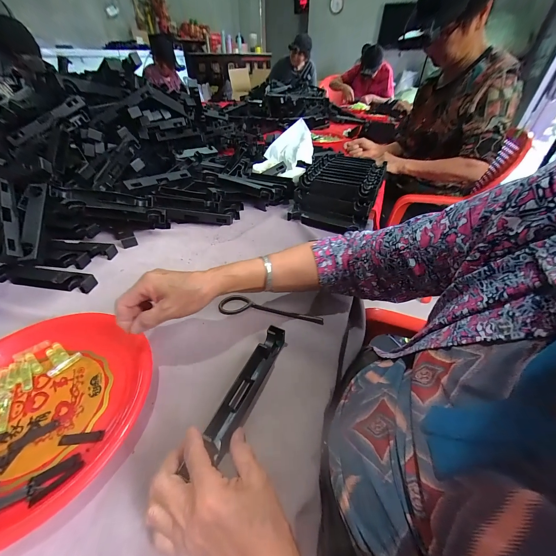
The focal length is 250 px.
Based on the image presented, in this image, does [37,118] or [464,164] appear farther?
[464,164]

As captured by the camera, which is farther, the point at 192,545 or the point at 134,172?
the point at 134,172

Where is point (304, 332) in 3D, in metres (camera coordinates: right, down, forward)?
(0.042, 0.087, 0.394)

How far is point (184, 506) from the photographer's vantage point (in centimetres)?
20.5

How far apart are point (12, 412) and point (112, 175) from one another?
534 mm

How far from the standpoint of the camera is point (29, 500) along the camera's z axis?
0.788 ft

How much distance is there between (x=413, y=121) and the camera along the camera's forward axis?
37.84 inches

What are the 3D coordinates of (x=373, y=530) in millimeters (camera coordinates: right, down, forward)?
(95, 252, 247)

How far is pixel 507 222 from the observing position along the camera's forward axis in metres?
0.21

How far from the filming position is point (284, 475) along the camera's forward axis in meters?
0.26

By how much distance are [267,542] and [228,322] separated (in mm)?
269

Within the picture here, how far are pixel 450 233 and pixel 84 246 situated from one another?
0.65 m

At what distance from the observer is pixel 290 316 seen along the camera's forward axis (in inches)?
16.22

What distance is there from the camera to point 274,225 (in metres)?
0.64

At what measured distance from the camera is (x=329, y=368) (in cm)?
36.0

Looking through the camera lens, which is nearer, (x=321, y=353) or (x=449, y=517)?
(x=449, y=517)

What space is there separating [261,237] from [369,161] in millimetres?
457

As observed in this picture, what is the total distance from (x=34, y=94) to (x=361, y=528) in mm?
1001

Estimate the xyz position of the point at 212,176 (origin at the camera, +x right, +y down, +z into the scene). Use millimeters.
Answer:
(-171, -266, 651)

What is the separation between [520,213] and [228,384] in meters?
0.36

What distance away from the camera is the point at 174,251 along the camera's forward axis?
0.54 m

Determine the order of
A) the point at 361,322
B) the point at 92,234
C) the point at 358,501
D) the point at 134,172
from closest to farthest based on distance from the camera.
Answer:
1. the point at 358,501
2. the point at 361,322
3. the point at 92,234
4. the point at 134,172

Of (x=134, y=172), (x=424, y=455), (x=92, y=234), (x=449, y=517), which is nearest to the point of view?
(x=449, y=517)
